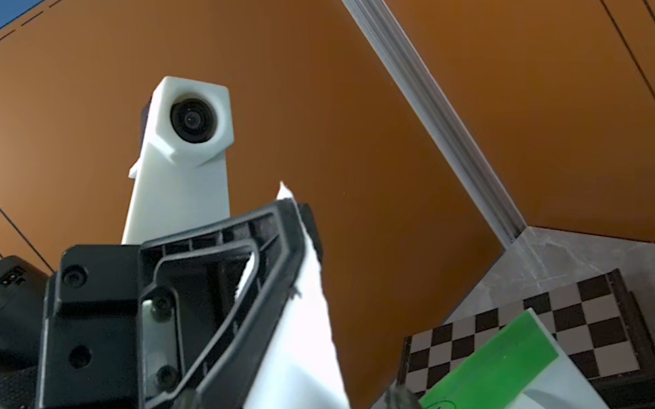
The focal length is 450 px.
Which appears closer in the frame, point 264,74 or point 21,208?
point 21,208

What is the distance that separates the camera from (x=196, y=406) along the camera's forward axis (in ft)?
0.30

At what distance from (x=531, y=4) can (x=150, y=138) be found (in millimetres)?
530

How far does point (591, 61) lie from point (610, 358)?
0.31 m

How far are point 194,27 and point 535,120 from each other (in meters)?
0.53

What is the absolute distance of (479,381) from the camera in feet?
0.96

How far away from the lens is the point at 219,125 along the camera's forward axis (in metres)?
0.20

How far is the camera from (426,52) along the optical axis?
756 millimetres

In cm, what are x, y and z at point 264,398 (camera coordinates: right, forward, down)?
(-1.7, 11.9, 4.5)

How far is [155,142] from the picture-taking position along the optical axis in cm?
18.8

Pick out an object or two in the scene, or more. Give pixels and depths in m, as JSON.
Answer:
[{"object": "receipt strip", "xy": [304, 360], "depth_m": 0.107}]

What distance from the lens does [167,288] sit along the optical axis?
148 mm

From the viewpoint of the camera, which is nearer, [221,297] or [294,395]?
[294,395]

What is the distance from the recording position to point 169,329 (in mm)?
148

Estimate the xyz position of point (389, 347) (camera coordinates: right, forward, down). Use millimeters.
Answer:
(102, 821, 226)

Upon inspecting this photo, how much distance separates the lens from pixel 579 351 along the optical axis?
1.810 ft

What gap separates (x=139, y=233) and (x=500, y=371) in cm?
22.5

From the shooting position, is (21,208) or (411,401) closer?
(411,401)
